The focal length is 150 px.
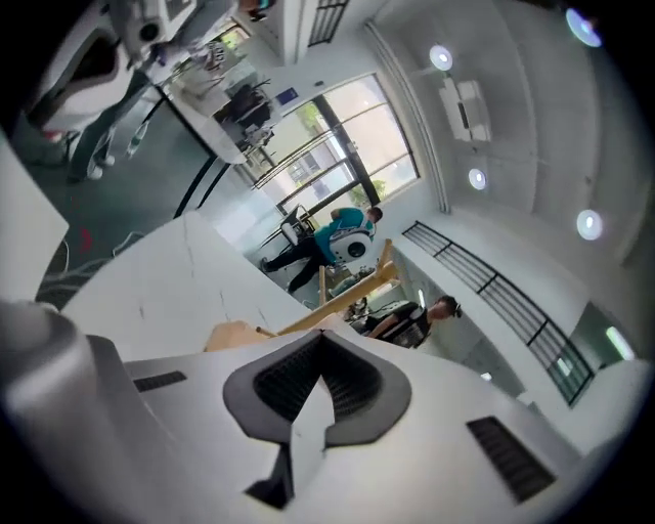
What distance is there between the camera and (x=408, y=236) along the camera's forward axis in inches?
179.24

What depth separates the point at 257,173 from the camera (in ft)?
11.207

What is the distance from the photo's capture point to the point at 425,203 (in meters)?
4.348

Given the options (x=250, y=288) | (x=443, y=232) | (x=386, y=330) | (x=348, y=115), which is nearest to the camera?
(x=250, y=288)

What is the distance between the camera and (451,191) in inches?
150.48

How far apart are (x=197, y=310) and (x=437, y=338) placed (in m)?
6.225

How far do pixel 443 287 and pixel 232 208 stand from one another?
4.459 metres

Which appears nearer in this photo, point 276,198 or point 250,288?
point 250,288

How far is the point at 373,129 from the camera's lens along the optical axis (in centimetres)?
324.1

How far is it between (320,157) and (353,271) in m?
3.477

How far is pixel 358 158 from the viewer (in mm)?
3637

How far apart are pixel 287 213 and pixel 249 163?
5.424ft

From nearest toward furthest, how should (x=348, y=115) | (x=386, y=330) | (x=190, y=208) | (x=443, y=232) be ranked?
(x=386, y=330)
(x=190, y=208)
(x=348, y=115)
(x=443, y=232)

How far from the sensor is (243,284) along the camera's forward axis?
1.379 feet

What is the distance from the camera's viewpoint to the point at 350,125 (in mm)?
3149

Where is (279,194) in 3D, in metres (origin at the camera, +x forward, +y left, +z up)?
(3.934, 1.204, 1.678)

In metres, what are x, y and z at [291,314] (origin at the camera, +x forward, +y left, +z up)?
(0.536, 0.121, -0.211)

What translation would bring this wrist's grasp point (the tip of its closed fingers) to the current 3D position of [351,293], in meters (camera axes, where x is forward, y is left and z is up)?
(0.109, -0.046, 0.001)

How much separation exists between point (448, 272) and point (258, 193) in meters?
4.972

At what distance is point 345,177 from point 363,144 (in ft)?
3.314

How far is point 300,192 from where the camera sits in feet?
13.131

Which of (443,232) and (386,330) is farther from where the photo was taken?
(443,232)

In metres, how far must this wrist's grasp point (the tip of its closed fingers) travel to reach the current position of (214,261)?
0.391

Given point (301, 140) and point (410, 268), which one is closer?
point (301, 140)

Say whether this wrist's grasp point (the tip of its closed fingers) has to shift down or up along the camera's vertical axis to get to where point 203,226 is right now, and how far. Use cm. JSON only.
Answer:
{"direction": "up", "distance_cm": 14.3}

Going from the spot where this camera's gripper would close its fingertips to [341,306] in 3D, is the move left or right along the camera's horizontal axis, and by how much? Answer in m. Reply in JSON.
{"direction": "right", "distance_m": 0.032}

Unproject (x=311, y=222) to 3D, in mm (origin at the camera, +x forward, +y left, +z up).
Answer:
(4290, 361, 969)
